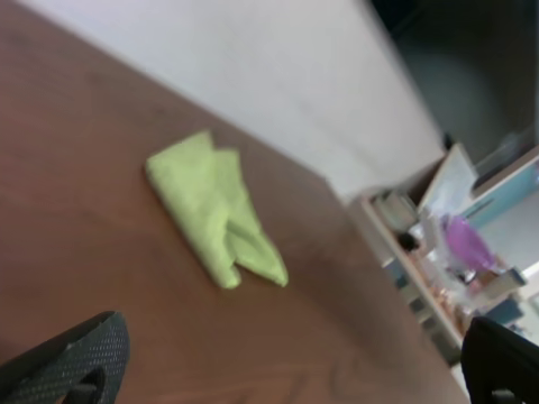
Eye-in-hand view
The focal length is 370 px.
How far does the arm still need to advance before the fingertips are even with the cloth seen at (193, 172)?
Along the tool axis, the cloth seen at (193, 172) sits beyond the tool tip by 14.4 inches.
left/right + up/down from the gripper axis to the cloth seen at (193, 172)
To line the gripper up with the cloth seen at (193, 172) in its own frame, it should move 5.0 inches left and 3.9 inches down.
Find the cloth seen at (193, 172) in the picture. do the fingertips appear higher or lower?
In the picture, the fingertips appear lower than the cloth seen at (193, 172).
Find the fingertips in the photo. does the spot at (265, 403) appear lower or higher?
In the photo, the spot at (265, 403) appears lower than the fingertips.
